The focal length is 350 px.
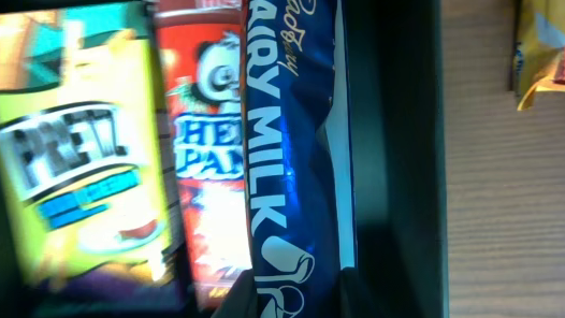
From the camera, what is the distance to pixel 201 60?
0.14 m

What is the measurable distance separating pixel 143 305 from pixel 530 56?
230 millimetres

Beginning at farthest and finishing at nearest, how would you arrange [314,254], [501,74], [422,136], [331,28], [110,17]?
[501,74]
[110,17]
[422,136]
[331,28]
[314,254]

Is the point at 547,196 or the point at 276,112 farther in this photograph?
the point at 547,196

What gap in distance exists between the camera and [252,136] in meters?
0.09

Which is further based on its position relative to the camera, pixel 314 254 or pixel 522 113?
pixel 522 113

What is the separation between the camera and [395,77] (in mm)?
162

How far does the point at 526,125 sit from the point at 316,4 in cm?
15.5

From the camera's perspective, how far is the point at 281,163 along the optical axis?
0.279 ft

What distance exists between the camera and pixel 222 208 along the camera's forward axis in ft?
0.49

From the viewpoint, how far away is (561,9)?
0.514ft

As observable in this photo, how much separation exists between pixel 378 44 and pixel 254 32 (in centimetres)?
10.8

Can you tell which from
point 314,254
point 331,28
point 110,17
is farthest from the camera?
point 110,17

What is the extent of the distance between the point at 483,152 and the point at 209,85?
15.2 cm

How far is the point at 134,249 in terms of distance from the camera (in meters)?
0.17

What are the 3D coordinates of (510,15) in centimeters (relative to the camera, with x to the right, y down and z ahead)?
(12.1, -7.6, 18.1)

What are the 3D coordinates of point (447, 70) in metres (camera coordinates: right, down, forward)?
(0.089, -0.048, 0.186)

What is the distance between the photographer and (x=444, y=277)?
126mm

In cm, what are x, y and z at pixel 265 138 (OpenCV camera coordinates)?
(-0.4, -0.5, 8.7)

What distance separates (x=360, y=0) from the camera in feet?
0.59

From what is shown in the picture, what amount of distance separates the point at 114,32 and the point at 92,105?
0.03 m

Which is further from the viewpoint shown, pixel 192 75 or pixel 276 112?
pixel 192 75

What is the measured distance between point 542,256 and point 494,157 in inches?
2.66
